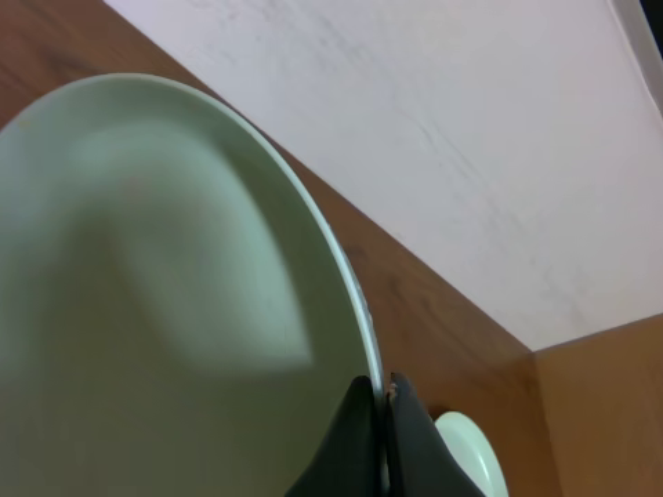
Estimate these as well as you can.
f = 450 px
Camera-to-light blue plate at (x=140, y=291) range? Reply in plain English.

Roughly 5.6 inches from the viewpoint.

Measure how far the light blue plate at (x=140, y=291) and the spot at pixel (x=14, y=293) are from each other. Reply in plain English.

About 1.8 inches apart.

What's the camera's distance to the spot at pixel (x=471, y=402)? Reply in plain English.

That's 24.9 inches.

